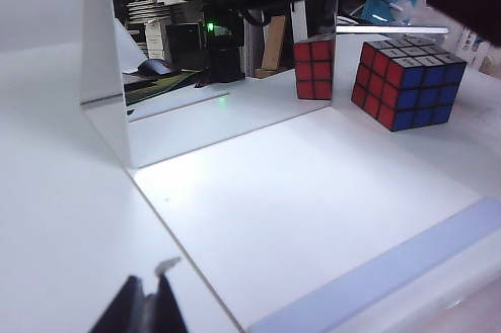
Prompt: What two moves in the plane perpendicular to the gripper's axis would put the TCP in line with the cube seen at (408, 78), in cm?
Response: right: 16.7, down: 7.0

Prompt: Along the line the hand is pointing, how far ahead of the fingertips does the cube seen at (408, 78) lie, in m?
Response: 0.253

